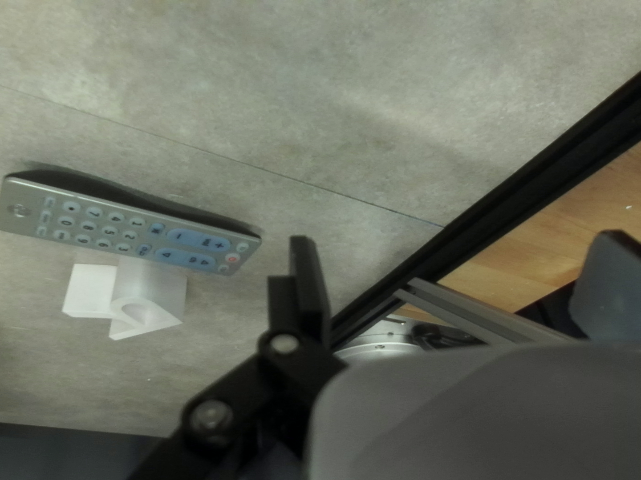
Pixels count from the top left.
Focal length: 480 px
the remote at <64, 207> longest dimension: 14.9 cm
